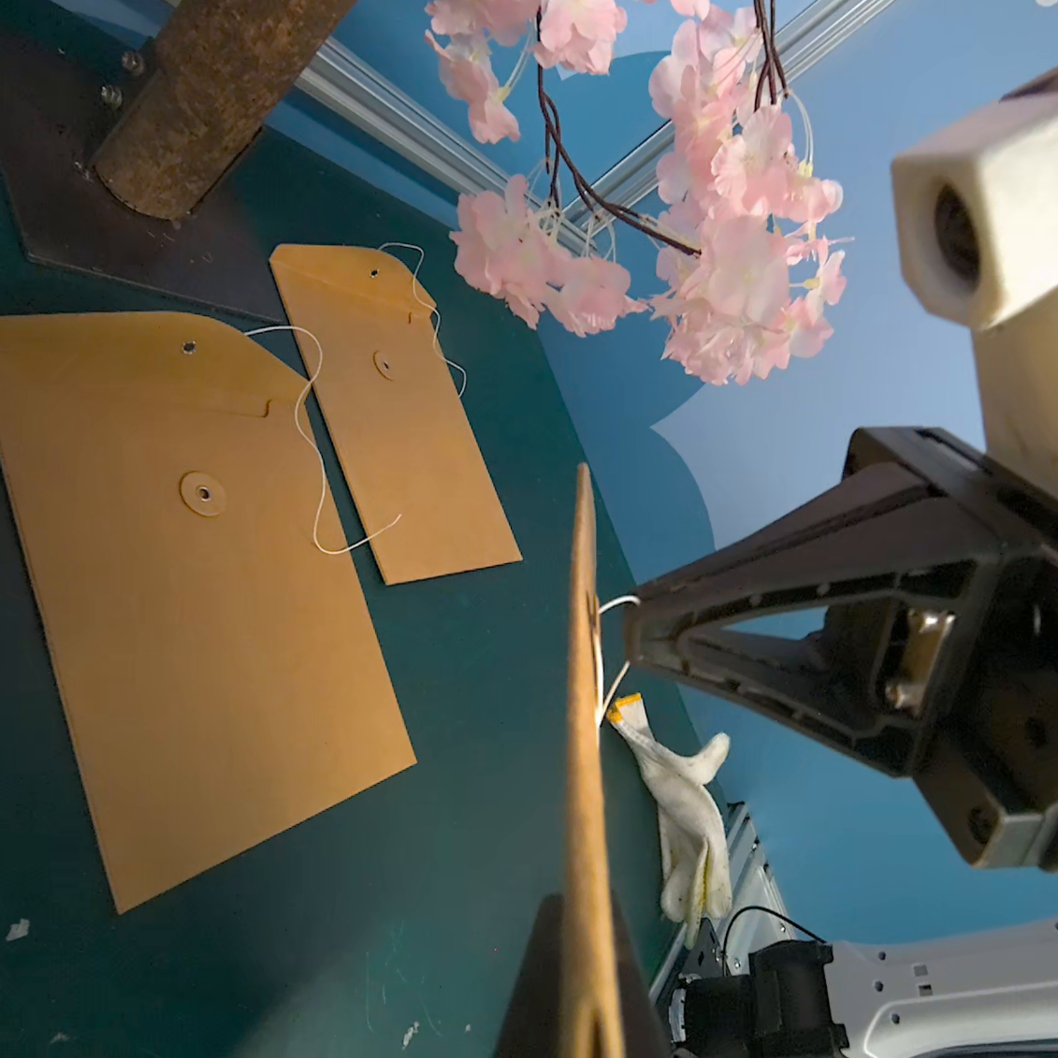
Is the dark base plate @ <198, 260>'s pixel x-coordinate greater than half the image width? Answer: No
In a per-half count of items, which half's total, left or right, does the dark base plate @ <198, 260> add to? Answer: Left
